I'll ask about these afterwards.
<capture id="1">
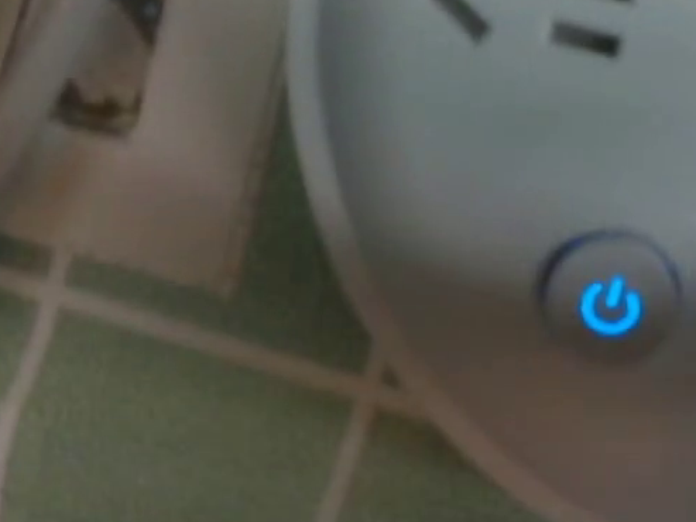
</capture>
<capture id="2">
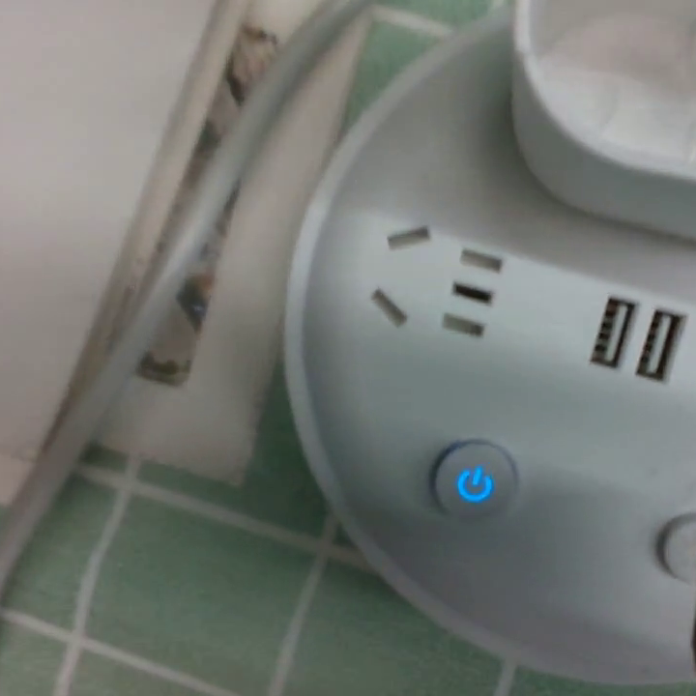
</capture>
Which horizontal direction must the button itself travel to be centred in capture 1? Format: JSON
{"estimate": "left"}
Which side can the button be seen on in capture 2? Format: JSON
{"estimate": "right"}
